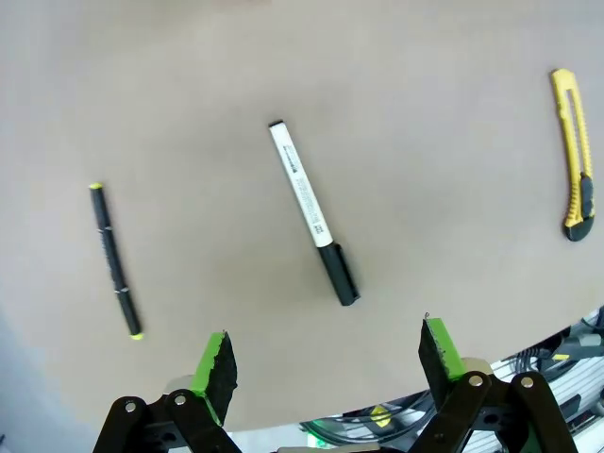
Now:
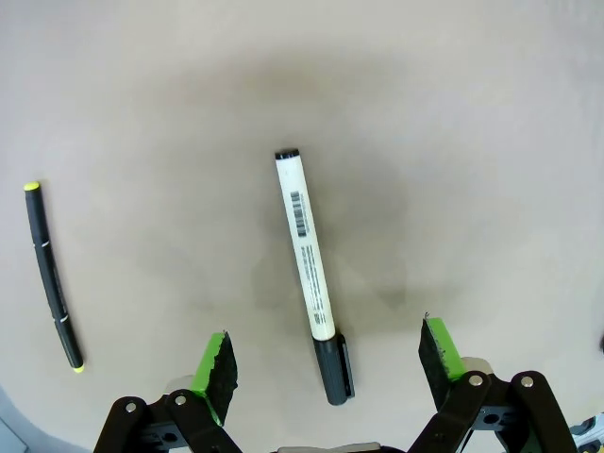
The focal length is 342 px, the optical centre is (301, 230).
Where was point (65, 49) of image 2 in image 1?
[111, 84]
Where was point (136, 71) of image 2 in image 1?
[169, 90]
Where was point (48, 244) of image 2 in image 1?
[110, 229]
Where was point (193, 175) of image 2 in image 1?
[218, 150]
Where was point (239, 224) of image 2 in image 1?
[253, 176]
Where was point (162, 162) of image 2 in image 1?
[196, 146]
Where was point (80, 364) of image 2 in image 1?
[138, 332]
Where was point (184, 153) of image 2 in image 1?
[210, 137]
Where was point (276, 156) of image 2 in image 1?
[269, 125]
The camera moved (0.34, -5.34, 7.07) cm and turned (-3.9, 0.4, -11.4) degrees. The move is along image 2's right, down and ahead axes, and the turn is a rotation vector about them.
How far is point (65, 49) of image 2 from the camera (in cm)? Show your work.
In image 1: (111, 84)
Lens distortion: too large to triangulate
Depth by eye ≈ 12.1 cm
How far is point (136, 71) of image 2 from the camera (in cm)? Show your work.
In image 1: (169, 90)
Lens distortion: too large to triangulate
Depth by eye ≈ 12.5 cm
